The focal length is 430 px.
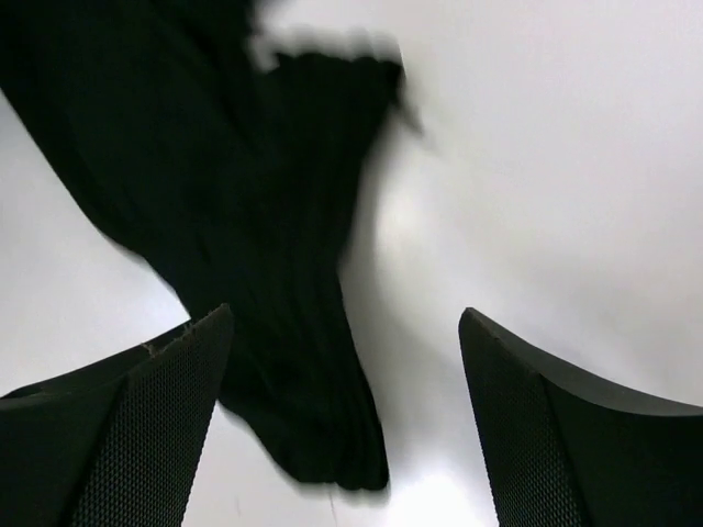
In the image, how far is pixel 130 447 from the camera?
86mm

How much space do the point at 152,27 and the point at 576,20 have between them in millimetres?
295

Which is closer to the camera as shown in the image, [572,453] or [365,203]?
[572,453]

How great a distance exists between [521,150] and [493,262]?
0.076 metres

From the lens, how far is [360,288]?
0.302 metres

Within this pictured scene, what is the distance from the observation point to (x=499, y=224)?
0.286 meters

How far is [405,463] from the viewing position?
0.295m

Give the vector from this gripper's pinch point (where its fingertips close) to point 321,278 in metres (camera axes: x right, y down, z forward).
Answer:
(-0.021, -0.007, 0.140)

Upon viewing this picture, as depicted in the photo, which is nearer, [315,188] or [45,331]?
[315,188]

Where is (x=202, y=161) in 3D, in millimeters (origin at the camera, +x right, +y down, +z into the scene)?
(-114, -71, 309)

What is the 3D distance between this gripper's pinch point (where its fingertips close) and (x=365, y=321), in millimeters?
154

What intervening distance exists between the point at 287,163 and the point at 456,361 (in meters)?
0.175

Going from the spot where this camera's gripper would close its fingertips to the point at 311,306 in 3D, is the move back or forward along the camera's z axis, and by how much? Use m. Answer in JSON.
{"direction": "forward", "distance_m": 0.140}

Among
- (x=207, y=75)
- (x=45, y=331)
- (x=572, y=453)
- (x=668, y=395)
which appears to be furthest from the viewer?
(x=45, y=331)

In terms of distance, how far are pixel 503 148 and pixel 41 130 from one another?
354 mm

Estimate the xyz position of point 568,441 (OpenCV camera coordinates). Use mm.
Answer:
(34, 30, 71)

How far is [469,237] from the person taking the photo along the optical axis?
0.948 feet

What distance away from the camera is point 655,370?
0.267 m

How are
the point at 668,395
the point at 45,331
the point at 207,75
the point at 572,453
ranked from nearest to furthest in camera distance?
the point at 572,453 < the point at 668,395 < the point at 207,75 < the point at 45,331

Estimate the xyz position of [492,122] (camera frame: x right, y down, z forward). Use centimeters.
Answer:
(8.8, -9.2, 28.7)

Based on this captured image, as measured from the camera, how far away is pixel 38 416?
0.062 metres

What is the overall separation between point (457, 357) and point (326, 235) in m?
0.120

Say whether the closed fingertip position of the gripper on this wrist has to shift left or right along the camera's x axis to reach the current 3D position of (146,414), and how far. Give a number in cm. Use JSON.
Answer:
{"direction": "left", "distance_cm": 4.1}

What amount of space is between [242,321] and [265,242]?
58mm

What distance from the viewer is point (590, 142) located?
276 mm

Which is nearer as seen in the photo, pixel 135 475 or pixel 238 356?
pixel 135 475

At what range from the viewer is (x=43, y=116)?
33.6 cm
